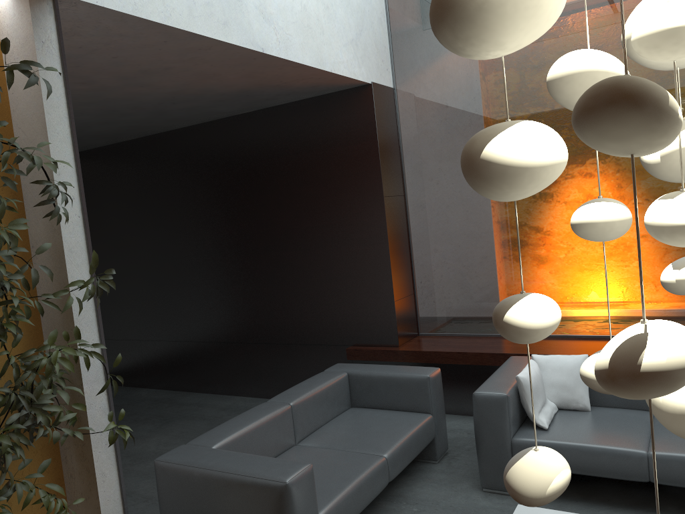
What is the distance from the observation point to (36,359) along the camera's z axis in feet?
8.03

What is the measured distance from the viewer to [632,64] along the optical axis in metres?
4.66

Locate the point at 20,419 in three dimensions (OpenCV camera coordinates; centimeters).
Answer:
(-127, 64, 234)

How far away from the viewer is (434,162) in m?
5.58

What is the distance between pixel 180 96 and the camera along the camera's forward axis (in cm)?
501

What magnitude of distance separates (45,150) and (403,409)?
2.95 metres

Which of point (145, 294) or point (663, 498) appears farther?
point (145, 294)

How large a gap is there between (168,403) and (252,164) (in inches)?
110

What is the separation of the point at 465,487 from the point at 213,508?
1740 millimetres

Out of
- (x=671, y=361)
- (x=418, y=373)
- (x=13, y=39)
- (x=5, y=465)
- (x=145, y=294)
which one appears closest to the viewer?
(x=671, y=361)

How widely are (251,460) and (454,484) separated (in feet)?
5.24

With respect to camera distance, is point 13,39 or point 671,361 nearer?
point 671,361

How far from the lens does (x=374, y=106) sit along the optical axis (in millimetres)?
5298

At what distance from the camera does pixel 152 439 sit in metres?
5.47

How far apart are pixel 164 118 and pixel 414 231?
2699 millimetres

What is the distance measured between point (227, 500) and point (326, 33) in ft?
11.4

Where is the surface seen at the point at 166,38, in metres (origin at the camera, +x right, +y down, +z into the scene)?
(-1.03, -1.28, 3.48)

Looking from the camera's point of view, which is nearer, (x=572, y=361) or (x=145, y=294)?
(x=572, y=361)

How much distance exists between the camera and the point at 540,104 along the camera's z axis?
5041 millimetres

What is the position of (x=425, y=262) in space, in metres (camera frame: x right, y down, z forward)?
(0.80, 0.06, 5.75)

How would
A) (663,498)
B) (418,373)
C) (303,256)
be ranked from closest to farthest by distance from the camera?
(663,498) → (418,373) → (303,256)

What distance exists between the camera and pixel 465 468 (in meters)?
4.19

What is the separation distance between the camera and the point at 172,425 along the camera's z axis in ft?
19.0
